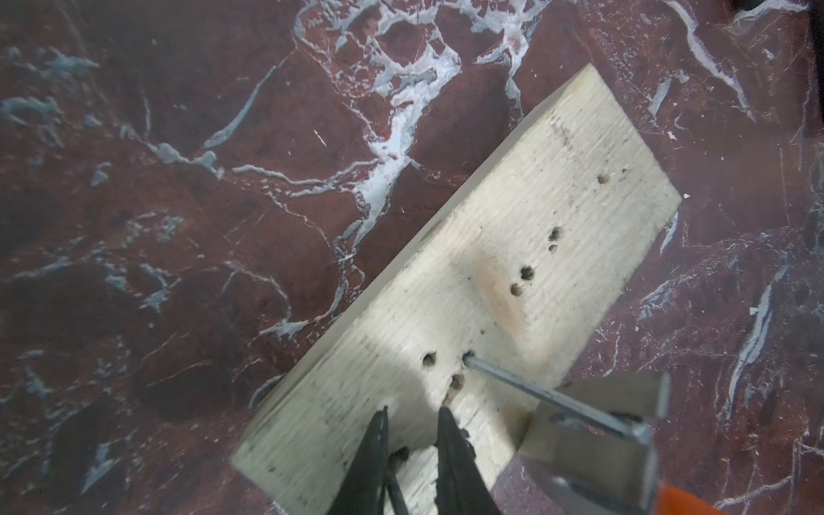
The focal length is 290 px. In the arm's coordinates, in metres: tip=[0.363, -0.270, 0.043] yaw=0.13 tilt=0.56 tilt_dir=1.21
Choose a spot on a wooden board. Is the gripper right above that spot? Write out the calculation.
Wooden board: at (573, 185)
Going straight down, the gripper lands at: (408, 413)
Offset right in the image: about 0.074 m
Offset up in the image: about 0.079 m
Image right, in the arm's axes = (cos(yaw), sin(yaw)) = (cos(0.13), sin(0.13)) = (0.992, 0.130)
Image up, in the arm's axes = (-sin(yaw), cos(yaw)) = (-0.130, 0.992)
Move = offset right * image right + offset up * image up = 0.074 * (0.992, 0.130) + 0.079 * (-0.130, 0.992) = (0.063, 0.088) m
New position = tip + move = (0.363, -0.270) + (0.063, 0.088) = (0.426, -0.182) m
Distance to move = sqrt(0.063^2 + 0.088^2) = 0.108 m
Lined up (within 0.02 m)? 0.108 >= 0.02, so no
